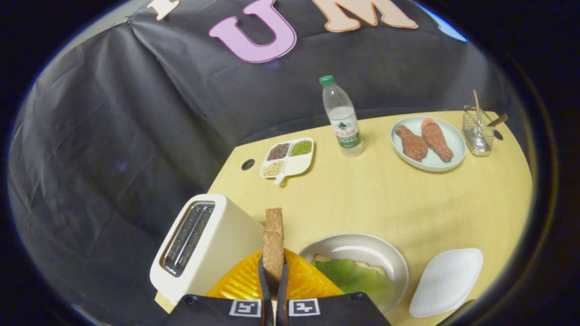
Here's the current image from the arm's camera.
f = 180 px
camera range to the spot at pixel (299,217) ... 370 millimeters
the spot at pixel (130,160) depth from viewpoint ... 495 millimeters
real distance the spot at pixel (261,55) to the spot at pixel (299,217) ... 582 millimeters
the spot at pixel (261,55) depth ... 501 millimeters
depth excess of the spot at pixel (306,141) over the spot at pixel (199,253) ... 375 millimeters
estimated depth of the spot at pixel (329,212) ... 352 millimeters
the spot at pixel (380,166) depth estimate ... 384 millimeters
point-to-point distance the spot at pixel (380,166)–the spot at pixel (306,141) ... 247 millimeters
